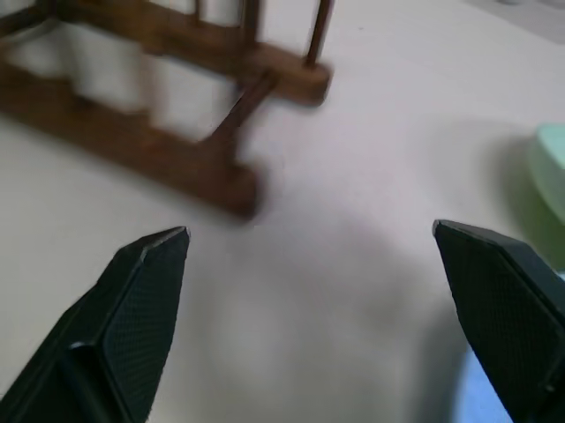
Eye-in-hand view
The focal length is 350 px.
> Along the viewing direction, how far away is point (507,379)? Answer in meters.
0.07 meters
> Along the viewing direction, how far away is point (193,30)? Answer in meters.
0.24 meters
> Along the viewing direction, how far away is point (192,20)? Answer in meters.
0.24 meters
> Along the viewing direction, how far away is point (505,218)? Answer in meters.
0.21 meters
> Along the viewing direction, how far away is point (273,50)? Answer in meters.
0.25 meters
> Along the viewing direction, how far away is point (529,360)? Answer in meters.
0.06 meters
